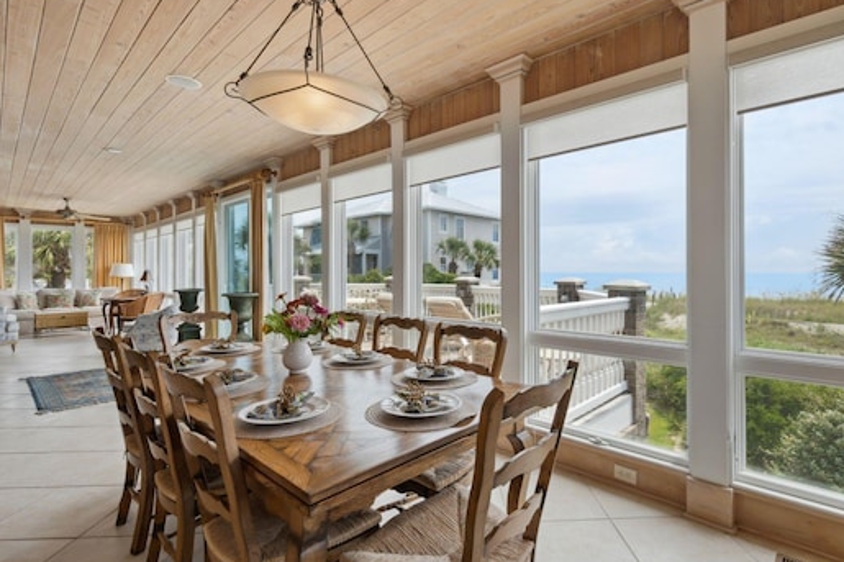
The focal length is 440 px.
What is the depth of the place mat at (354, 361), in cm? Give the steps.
Endpoints: (326, 360), (390, 359)
Real size: about 33.9 cm
Size in pixels = sqrt((390 - 326)^2 + (360 - 359)^2) = 64 px
Distance = focal length * real size / size in pixels = 440 * 33.9 / 64 = 233.1 cm
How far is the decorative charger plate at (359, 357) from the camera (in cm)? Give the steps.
Endpoints: (331, 359), (381, 358)
Real size: about 27.3 cm
Size in pixels = sqrt((381 - 331)^2 + (359 - 358)^2) = 50 px
Distance = focal length * real size / size in pixels = 440 * 27.3 / 50 = 240.2 cm
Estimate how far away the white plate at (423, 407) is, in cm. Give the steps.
Endpoints: (379, 407), (461, 404)
Real size: about 28.4 cm
Size in pixels = sqrt((461 - 379)^2 + (407 - 404)^2) = 82 px
Distance = focal length * real size / size in pixels = 440 * 28.4 / 82 = 152.4 cm
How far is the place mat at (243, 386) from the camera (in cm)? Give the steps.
Endpoints: (227, 392), (267, 380)
Real size: about 17.7 cm
Size in pixels = sqrt((267 - 227)^2 + (392 - 380)^2) = 42 px
Distance = focal length * real size / size in pixels = 440 * 17.7 / 42 = 185.4 cm
